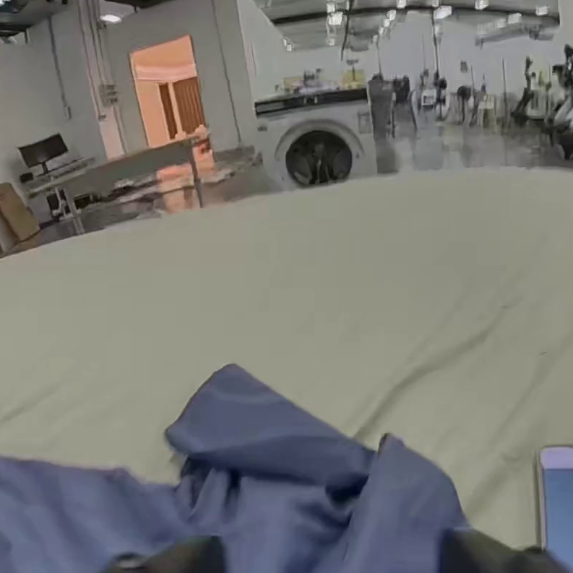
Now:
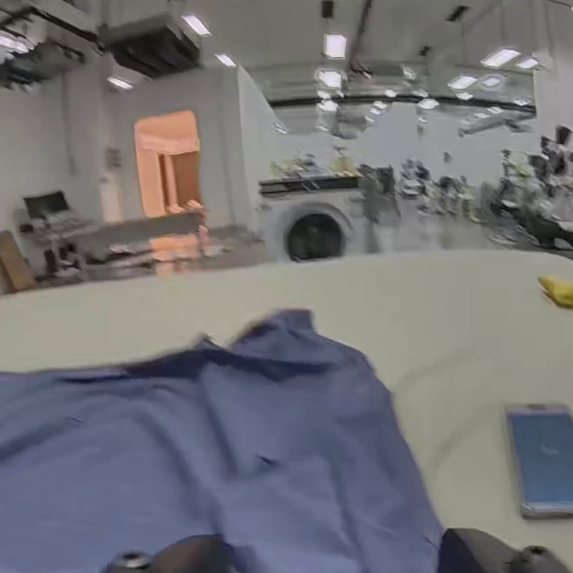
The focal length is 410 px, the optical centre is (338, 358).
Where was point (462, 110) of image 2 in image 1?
[479, 19]
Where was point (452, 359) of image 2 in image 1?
[465, 346]
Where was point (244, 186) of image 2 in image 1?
[249, 107]
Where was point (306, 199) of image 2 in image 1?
[309, 116]
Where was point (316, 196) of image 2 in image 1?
[319, 113]
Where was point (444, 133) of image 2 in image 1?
[461, 42]
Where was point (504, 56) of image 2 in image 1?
out of view
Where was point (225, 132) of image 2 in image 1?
[226, 55]
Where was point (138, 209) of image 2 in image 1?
[141, 141]
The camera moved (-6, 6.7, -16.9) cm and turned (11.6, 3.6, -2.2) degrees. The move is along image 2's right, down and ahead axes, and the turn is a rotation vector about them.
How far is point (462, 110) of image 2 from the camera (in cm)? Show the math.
Same point in image 1: (479, 19)
Lens distortion: too large to triangulate
Depth by eye ≈ 703.4 cm
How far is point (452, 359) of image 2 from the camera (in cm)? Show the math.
Same point in image 1: (465, 346)
Lens distortion: small
Corrected for the turn = (465, 346) rotated by (-11.6, -3.6, 2.2) degrees = (438, 434)
Shift in y = 434 - 359 = 75 px
Pixels from centre = 434 - 358 = 76 px
Depth = (focal length · move down - pixels from centre · move ahead) / shift = (410 · 6.7 - 76 · (-16.9)) / 75 = (2747 - (-1284.4)) / 75 = 4031.4 / 75 = 53.8 cm
